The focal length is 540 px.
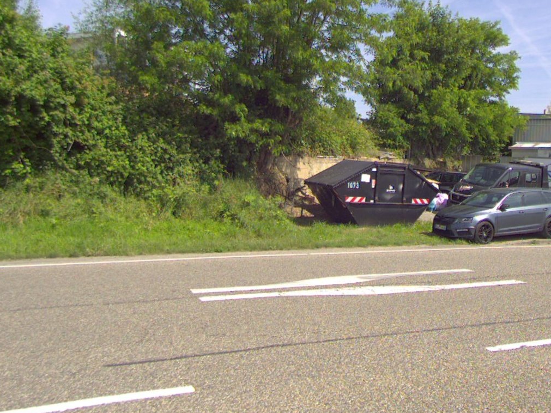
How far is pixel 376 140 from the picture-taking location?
96.2 ft

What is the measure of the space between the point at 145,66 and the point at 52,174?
419 cm

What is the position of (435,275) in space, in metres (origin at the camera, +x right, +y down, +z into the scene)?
(2.71, 1.13, 8.92)

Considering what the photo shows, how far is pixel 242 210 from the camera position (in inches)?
578

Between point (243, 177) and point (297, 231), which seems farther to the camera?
point (243, 177)

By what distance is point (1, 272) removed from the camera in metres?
8.79

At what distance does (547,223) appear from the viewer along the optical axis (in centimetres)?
1585

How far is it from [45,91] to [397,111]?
1913 cm

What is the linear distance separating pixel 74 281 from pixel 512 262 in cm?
796

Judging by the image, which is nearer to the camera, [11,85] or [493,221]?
[11,85]

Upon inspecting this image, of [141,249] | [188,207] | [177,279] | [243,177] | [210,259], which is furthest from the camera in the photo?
[243,177]

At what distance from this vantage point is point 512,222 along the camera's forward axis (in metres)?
15.3

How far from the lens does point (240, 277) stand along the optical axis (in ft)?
27.9

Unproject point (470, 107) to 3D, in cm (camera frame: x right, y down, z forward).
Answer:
(1119, -548, 2988)

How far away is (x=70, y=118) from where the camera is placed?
46.1ft

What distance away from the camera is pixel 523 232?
633 inches

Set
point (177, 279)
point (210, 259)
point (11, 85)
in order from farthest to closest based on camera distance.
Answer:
point (11, 85)
point (210, 259)
point (177, 279)

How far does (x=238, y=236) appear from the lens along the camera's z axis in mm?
12723

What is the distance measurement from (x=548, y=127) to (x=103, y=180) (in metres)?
30.5

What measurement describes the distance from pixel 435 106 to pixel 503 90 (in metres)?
8.33

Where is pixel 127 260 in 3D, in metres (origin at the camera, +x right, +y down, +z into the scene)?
(-2.71, 0.96, 10.14)

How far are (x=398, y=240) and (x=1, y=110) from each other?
10132 mm

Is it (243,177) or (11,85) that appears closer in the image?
(11,85)
